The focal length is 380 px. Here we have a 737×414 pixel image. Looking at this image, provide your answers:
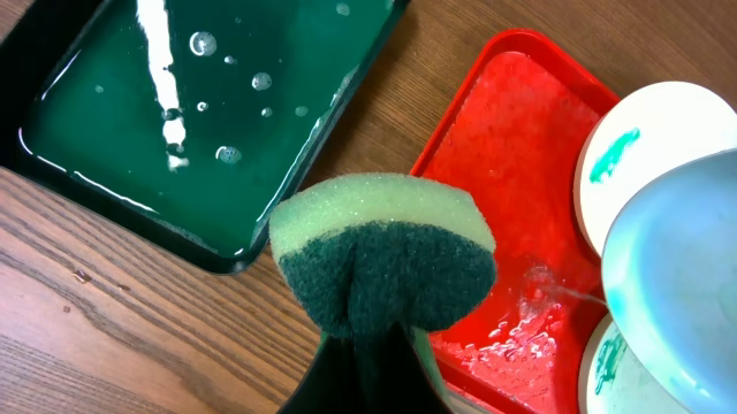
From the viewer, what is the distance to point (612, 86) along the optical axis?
0.359 meters

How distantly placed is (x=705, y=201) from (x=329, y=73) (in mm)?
251

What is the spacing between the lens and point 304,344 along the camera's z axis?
28.5 cm

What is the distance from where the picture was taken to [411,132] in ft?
1.012

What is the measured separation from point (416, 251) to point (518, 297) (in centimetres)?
28.3

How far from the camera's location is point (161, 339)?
26.2 cm

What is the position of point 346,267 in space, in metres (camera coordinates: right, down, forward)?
(-0.005, 0.012, 0.077)

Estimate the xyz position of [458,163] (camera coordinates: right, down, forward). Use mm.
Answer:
(76, -37, 315)

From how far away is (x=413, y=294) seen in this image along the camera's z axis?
8.5cm

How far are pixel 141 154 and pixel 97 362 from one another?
0.146 m

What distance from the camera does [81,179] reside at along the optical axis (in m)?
0.249

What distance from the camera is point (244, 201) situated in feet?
0.895

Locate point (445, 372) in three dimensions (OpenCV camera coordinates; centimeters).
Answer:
(6.2, 13.3, 30.2)

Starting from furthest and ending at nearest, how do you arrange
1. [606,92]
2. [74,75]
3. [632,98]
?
[606,92] → [632,98] → [74,75]

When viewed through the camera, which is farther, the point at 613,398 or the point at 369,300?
the point at 613,398

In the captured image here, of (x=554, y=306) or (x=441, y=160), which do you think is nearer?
(x=441, y=160)

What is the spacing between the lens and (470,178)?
0.317 meters

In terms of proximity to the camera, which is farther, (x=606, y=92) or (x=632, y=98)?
(x=606, y=92)

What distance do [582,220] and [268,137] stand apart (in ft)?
0.905

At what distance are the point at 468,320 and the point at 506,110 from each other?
0.184m

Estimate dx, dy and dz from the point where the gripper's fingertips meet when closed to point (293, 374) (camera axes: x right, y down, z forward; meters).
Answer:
(-0.057, 0.092, 0.187)

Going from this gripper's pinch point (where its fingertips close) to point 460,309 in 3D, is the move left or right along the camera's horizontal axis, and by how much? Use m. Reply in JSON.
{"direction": "right", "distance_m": 0.023}

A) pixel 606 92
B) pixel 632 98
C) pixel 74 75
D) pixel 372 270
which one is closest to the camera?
pixel 372 270

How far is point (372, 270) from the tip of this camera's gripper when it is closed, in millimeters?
28

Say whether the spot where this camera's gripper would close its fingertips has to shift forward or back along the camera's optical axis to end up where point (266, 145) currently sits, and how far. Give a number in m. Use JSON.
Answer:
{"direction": "forward", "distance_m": 0.182}

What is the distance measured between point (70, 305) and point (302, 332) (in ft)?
0.516

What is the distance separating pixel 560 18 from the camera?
1.139ft
